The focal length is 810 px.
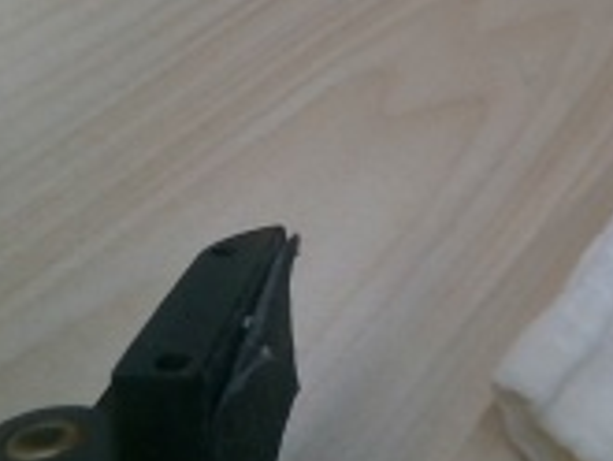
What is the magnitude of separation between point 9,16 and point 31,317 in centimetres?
7.2

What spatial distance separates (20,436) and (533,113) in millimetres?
138

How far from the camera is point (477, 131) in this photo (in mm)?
174

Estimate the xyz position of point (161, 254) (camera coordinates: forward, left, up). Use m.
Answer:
(0.154, 0.026, -0.004)

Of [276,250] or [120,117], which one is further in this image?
[120,117]

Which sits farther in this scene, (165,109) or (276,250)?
(165,109)

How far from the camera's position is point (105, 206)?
6.23 inches

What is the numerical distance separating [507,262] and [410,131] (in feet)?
0.118

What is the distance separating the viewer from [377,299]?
15.2 cm

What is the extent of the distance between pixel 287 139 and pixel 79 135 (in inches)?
1.61

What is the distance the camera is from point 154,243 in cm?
15.5

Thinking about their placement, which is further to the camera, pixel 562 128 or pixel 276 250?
pixel 562 128

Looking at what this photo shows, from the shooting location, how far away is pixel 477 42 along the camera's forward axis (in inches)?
7.41

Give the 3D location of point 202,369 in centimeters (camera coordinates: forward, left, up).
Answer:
(7.2, 0.9, -1.2)

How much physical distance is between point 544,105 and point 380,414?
0.084m

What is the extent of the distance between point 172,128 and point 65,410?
0.102 m

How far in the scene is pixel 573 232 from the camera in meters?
0.163

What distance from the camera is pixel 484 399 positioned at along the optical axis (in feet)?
0.468

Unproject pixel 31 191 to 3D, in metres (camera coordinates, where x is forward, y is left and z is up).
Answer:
(0.159, 0.051, 0.007)

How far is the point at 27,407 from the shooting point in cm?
13.8

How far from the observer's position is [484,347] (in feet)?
0.485
